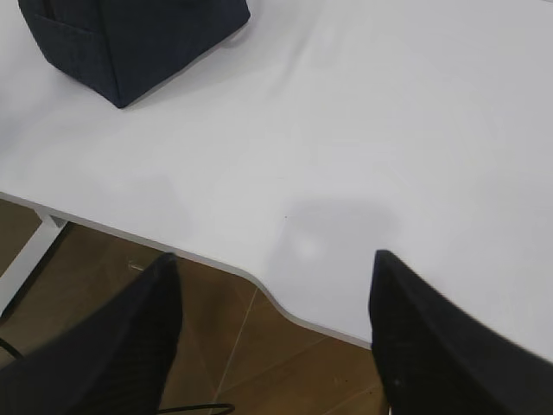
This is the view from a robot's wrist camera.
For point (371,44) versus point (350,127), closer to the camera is point (350,127).
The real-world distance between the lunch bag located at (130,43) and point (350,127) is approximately 24.5 cm.
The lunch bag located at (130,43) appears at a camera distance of 42.8 cm.
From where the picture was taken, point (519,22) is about 60.0 cm away.
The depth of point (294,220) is 39.8 cm.
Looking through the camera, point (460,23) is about 59.0 cm away.
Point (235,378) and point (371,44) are 78.8 cm apart.
